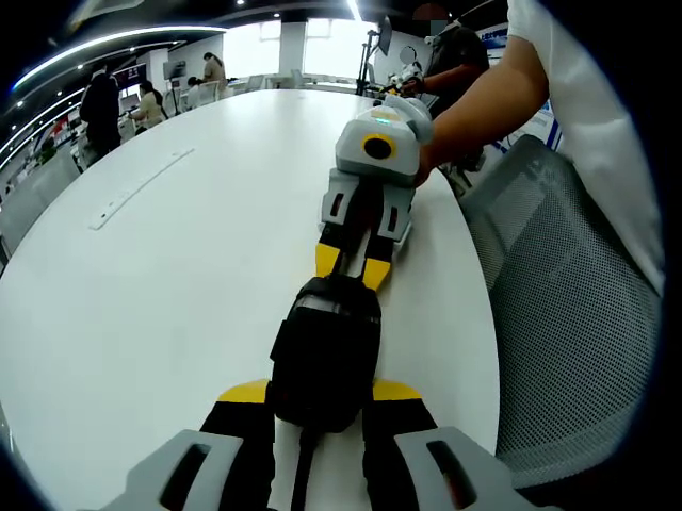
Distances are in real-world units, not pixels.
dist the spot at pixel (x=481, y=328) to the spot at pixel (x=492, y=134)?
around 29 centimeters
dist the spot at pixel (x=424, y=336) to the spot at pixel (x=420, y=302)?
around 4 centimeters
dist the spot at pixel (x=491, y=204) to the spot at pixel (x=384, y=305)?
around 27 centimeters
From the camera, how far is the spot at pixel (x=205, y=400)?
around 13 centimeters
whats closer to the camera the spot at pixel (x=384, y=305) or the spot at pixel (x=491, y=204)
the spot at pixel (x=384, y=305)
